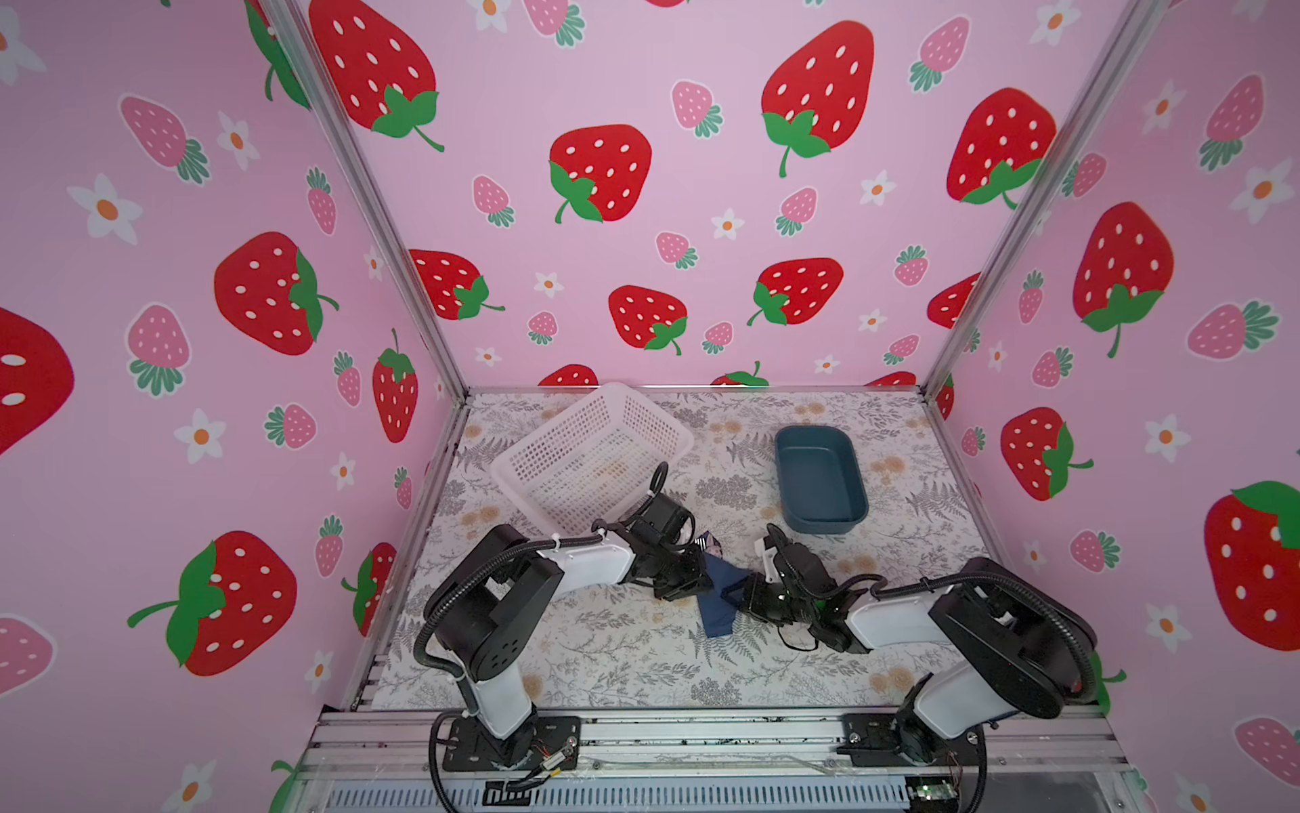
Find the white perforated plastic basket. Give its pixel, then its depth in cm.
(585, 469), 107.9 cm
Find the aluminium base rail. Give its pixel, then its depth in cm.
(700, 740), 77.0 cm
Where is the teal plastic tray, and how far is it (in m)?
(818, 470), 1.084 m
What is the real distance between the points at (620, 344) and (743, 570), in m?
0.59
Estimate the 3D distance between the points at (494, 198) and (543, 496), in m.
0.58
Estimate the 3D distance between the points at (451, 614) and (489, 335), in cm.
80.8
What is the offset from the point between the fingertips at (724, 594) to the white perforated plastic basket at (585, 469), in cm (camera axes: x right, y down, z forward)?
-28.5, -21.6, 18.0
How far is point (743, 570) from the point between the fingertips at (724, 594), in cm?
6.1
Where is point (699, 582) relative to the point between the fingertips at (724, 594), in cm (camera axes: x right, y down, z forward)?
-5.1, -4.5, -8.0
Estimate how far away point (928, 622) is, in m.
0.54
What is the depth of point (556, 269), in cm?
103.7
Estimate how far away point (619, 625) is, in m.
0.88
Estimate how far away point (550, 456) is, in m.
1.06
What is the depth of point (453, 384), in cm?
123.0
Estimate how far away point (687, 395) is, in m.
1.24
